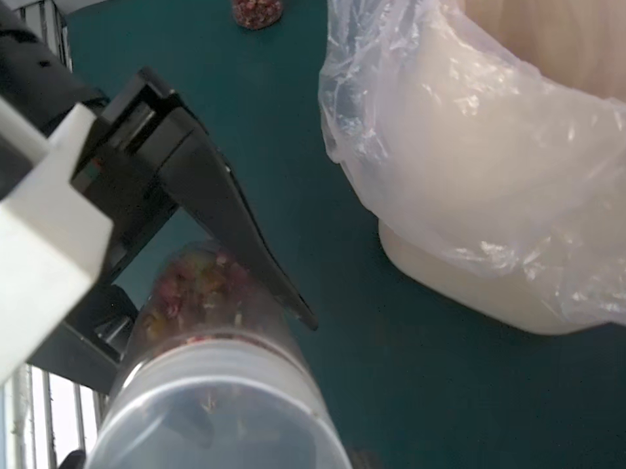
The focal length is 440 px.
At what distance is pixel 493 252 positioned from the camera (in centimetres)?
23.8

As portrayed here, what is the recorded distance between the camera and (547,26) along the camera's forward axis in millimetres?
370

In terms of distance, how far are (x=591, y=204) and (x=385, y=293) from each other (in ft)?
0.81

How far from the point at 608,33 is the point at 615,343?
0.761ft

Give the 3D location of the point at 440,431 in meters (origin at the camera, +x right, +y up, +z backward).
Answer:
(0.097, -0.150, -0.399)

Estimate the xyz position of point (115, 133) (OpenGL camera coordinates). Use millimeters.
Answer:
(-67, 32, -137)

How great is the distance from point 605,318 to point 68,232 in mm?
230

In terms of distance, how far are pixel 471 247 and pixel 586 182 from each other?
0.186 ft

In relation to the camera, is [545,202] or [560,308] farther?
[560,308]

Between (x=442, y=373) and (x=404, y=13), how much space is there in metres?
0.29

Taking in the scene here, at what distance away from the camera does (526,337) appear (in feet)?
1.43

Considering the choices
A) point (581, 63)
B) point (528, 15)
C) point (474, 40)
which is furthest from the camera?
point (581, 63)

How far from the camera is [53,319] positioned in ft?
0.22

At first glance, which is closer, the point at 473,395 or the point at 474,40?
the point at 474,40

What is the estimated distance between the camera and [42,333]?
0.224ft

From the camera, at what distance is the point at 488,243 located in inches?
9.34

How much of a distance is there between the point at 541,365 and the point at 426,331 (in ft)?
0.30

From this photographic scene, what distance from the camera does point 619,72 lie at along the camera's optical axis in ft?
1.27

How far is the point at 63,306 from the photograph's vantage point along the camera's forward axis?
0.07m

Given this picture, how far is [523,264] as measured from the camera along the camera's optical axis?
23.6cm

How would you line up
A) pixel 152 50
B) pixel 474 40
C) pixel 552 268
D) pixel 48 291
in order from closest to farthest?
pixel 48 291 < pixel 474 40 < pixel 552 268 < pixel 152 50

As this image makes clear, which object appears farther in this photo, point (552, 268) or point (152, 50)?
point (152, 50)

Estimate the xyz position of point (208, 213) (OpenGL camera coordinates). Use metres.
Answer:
(-0.036, 0.007, -0.147)
